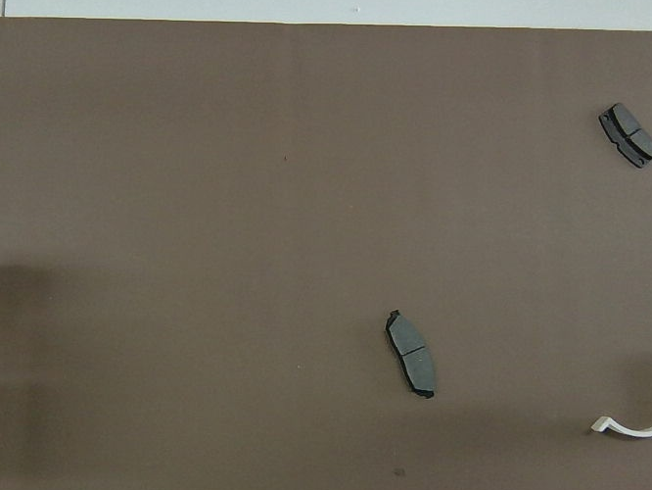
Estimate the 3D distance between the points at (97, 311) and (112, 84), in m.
0.311
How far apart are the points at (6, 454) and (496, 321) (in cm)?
65.2
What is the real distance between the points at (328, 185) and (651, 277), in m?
0.445
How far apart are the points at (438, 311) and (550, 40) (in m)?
0.411
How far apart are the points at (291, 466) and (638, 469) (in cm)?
44.2
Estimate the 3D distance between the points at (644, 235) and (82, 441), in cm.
78.3
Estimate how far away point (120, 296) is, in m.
0.880
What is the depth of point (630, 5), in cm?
94.2
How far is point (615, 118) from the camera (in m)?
0.905
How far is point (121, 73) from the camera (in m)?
0.920
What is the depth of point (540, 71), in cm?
92.5
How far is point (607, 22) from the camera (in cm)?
93.8
